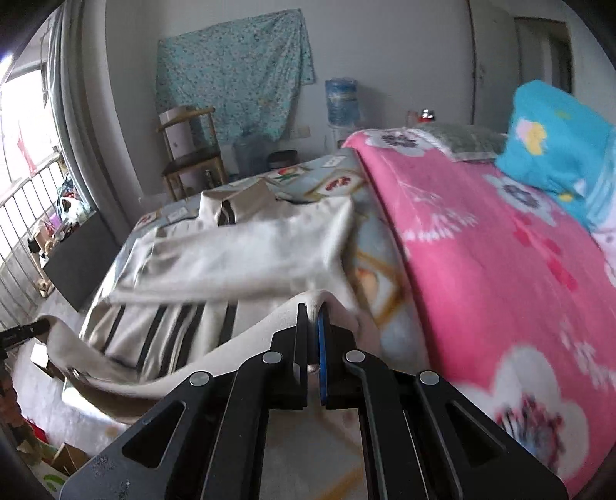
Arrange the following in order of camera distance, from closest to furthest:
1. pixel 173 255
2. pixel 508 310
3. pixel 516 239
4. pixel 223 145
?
pixel 508 310 → pixel 516 239 → pixel 173 255 → pixel 223 145

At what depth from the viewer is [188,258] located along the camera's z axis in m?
0.374

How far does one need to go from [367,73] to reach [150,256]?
6.374ft

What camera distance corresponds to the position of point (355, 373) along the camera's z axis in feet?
0.238

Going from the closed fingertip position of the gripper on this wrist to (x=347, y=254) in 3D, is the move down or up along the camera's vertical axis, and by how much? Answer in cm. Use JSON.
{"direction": "up", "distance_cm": 3.3}

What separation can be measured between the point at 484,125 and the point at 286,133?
194.1cm

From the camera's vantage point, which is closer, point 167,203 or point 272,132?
point 167,203

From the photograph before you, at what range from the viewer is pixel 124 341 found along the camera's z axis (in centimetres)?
24.0

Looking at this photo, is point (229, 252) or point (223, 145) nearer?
point (229, 252)

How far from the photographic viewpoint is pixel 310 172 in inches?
24.47

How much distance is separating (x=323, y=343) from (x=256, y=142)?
1894 mm

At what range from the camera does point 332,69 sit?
56.80 inches

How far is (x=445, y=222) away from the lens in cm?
33.9

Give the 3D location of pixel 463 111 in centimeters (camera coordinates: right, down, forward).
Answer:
(140.1, -132.5, 160.4)

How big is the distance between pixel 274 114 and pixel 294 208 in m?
1.598

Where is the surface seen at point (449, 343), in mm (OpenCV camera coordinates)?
(152, 103, 219)

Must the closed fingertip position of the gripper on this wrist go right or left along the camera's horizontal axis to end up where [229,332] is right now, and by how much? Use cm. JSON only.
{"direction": "left", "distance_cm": 10.4}

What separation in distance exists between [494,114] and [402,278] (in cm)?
253.8

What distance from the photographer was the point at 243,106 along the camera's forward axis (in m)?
1.573

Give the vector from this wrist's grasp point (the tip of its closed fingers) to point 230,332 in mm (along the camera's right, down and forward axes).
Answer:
(-102, 61, 132)

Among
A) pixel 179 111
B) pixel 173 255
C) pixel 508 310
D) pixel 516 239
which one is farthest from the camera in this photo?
pixel 179 111

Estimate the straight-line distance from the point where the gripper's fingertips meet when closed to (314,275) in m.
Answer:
0.174

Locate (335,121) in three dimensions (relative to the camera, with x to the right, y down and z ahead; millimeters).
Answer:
(162, -984, 1590)

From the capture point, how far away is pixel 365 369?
7.1cm

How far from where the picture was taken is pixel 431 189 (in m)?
0.426

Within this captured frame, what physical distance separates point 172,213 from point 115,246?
3.809 feet
